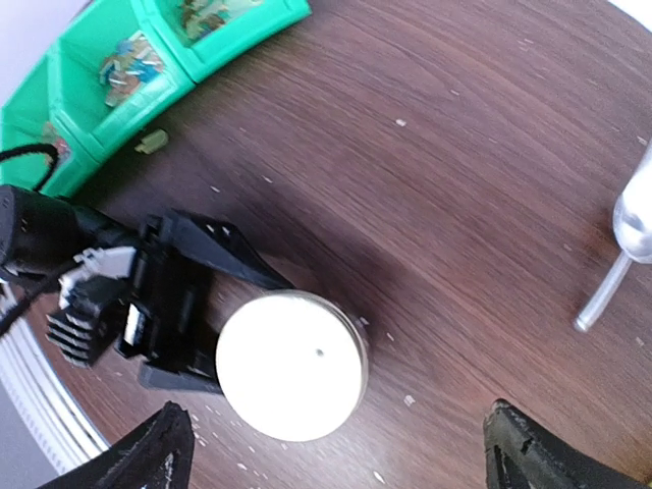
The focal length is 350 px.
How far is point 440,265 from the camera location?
23.5 cm

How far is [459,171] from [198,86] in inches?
9.96

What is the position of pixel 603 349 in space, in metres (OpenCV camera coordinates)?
(0.211, 0.083, 0.201)

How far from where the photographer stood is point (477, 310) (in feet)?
0.741

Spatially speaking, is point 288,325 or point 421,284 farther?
point 421,284

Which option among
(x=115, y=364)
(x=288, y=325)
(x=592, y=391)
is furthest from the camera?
(x=115, y=364)

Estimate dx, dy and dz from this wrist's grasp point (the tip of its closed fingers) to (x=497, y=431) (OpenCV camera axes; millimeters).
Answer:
(47, 1, -10)

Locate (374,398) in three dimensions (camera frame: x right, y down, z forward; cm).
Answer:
(3.1, 11.2, 23.0)

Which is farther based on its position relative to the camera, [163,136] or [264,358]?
[163,136]

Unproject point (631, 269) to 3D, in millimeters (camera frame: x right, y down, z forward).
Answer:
(241, 22, 204)

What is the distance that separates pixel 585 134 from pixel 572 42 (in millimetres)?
104

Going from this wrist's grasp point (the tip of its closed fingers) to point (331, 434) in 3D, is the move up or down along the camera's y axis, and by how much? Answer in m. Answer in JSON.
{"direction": "down", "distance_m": 0.089}

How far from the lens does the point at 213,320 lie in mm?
261

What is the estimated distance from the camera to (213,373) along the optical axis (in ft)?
0.773

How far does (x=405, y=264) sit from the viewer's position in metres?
0.240

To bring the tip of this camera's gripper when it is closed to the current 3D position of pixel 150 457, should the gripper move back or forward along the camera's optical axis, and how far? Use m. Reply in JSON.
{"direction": "back", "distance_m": 0.023}

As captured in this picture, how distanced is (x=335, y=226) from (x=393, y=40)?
0.175 meters

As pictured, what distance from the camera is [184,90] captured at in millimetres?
269

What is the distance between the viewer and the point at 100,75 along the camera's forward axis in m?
0.323

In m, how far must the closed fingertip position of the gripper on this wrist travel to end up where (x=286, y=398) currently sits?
0.091

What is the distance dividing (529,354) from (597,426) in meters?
0.099

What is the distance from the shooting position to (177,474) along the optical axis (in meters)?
0.081

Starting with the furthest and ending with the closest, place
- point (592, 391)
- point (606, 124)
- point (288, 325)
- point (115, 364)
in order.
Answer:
point (115, 364) > point (606, 124) > point (592, 391) > point (288, 325)

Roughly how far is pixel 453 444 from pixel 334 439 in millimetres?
90

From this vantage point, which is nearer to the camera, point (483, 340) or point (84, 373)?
point (483, 340)

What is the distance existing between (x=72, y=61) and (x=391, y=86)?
35.3cm

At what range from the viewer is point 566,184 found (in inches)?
8.82
